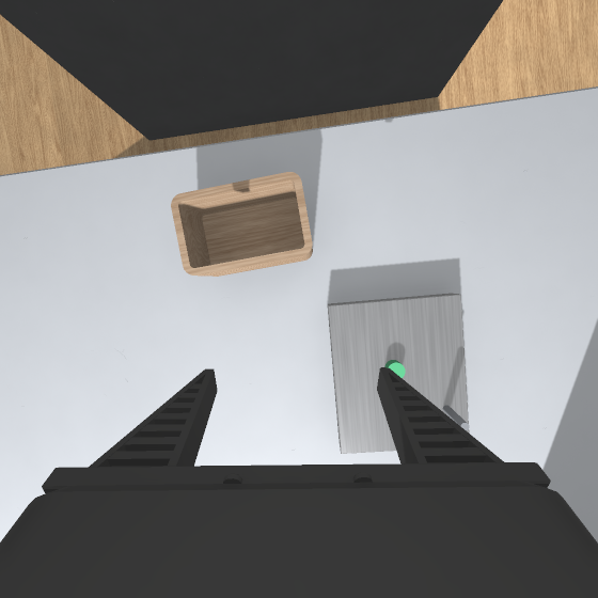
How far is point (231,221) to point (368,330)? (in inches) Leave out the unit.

5

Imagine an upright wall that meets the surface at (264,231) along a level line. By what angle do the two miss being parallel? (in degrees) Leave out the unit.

90

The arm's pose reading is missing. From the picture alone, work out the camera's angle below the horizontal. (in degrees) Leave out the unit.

85

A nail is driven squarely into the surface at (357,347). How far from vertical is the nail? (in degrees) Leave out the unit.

0

